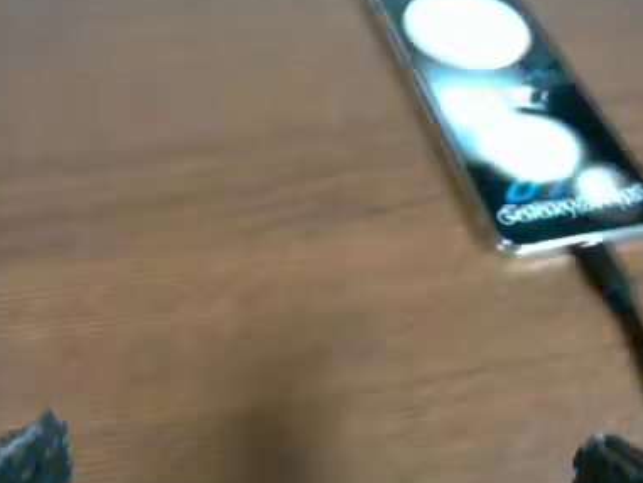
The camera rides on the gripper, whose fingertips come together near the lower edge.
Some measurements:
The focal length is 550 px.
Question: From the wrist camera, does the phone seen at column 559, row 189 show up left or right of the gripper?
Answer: It's right for the phone seen at column 559, row 189.

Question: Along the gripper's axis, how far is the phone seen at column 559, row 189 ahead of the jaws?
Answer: 12.3 cm in the pointing direction.

